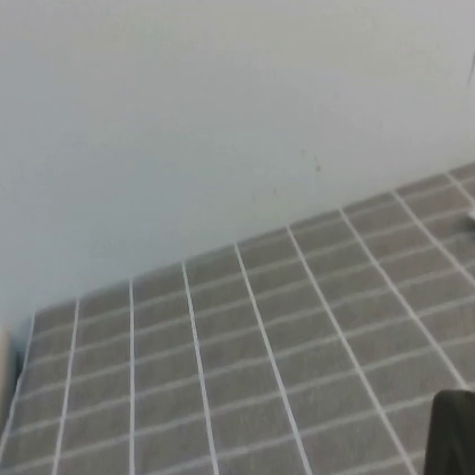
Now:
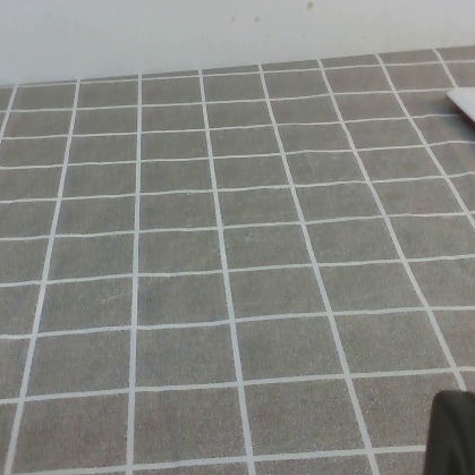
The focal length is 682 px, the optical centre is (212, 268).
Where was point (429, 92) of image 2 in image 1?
[450, 216]
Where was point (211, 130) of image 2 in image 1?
[256, 299]
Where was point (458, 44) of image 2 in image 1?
[467, 162]
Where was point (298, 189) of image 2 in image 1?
[348, 338]
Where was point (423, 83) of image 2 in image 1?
[443, 207]
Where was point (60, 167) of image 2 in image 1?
[129, 366]
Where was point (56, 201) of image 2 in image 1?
[130, 400]
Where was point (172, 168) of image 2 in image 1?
[228, 343]
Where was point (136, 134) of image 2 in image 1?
[190, 318]
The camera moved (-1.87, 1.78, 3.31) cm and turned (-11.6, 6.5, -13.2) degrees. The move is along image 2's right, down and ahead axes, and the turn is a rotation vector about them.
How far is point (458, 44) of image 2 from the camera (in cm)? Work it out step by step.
In image 1: (467, 162)
Lens distortion: small
With the camera's turn undone = (467, 162) rotated by (11.6, -6.5, 13.2) degrees = (425, 76)
Parallax in x = 425 - 458 = -33 px
Pixels from centre = 425 - 212 = 213 px
Depth = (focal length * move right - pixels from centre * move ahead) / parallax = (682 * (-1.87) - 213 * 3.31) / (-33) = (-1275.34 - 705.03) / (-33) = -1980.37 / (-33) = 60.0 cm
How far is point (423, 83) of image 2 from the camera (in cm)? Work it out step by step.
In image 1: (443, 207)
Lens distortion: small
With the camera's turn undone = (443, 207) rotated by (11.6, -6.5, 13.2) degrees = (389, 115)
Parallax in x = 389 - 423 = -34 px
Pixels from centre = 389 - 212 = 177 px
Depth = (focal length * move right - pixels from centre * move ahead) / parallax = (682 * (-1.87) - 177 * 3.31) / (-34) = (-1275.34 - 585.87) / (-34) = -1861.21 / (-34) = 54.7 cm
